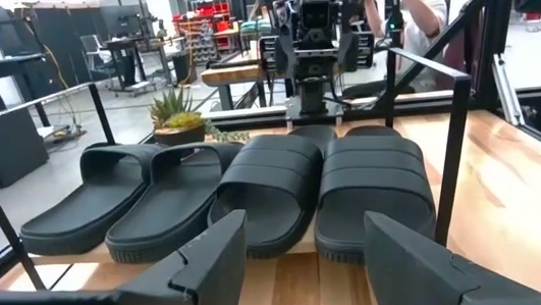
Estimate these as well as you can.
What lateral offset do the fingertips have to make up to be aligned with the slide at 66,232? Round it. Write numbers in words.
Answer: Twenty-one centimetres left
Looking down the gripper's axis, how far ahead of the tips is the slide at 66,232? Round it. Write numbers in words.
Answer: Seventeen centimetres
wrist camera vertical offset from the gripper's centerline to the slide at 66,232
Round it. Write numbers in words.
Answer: Ten centimetres down
